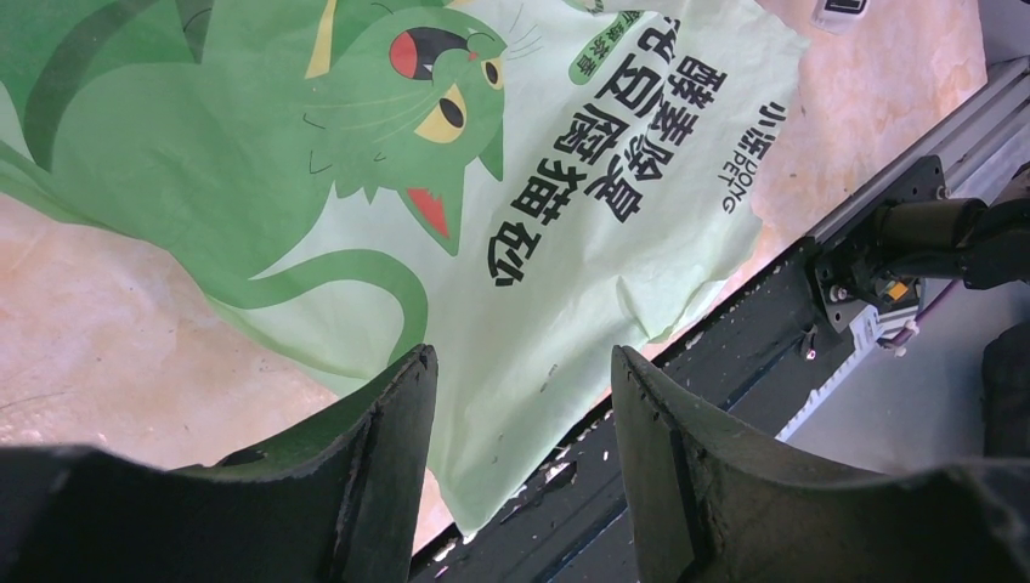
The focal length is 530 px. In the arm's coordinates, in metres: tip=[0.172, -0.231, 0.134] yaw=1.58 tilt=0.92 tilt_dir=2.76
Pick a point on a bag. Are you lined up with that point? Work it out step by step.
Bag: pixel (452, 176)
Going straight down, the gripper lands at: (431, 326)
Gap right in the picture ≈ 0.010 m
Gap up in the picture ≈ 0.065 m
Picture right, in the arm's axes = (cos(yaw), sin(yaw)) = (cos(1.58), sin(1.58)) = (-0.009, 1.000)
Picture up, in the arm's axes = (-sin(yaw), cos(yaw)) = (-1.000, -0.009)
Move = gap right * picture right + gap up * picture up = 0.010 * (-0.009, 1.000) + 0.065 * (-1.000, -0.009) = (-0.065, 0.009) m
Target = tip + move = (0.172, -0.231) + (-0.065, 0.009) = (0.107, -0.222) m
Distance to move = sqrt((-0.065)^2 + 0.009^2) = 0.066 m
Lined up (within 0.02 m)? 0.066 >= 0.02, so no
